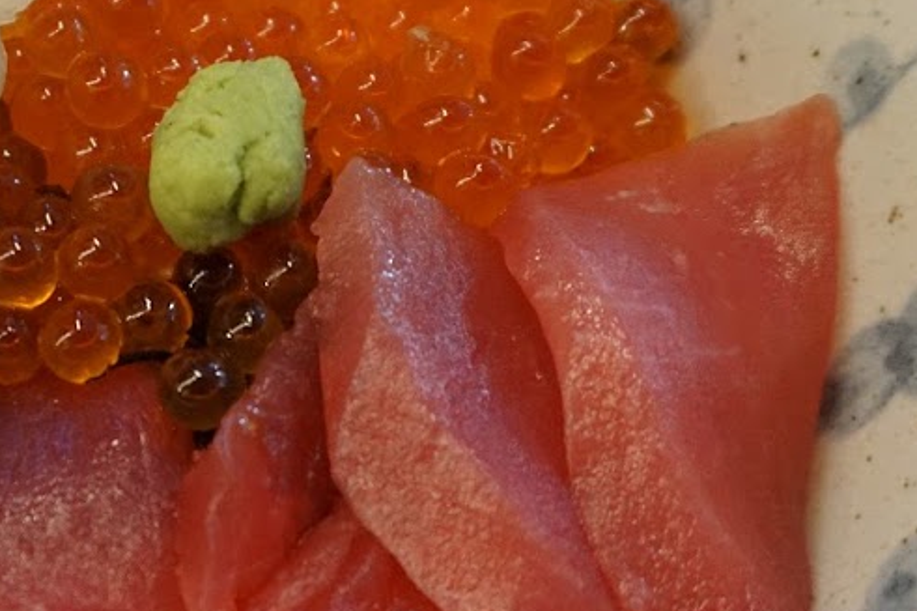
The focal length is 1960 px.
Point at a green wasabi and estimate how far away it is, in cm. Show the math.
Location: (228, 152)
Opposite edges: (180, 247), (277, 58)
Size in the image = sqrt((277 - 180)^2 + (247 - 58)^2) = 212 px
Real size ≈ 2.2 cm
Depth = focal length * real size / size in the image = 1960 * 2.2 / 212 = 20.3 cm
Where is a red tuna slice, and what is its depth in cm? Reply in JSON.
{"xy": [479, 484], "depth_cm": 18.5}
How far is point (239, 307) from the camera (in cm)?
20.3
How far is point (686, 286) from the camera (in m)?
0.20
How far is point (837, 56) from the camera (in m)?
0.21
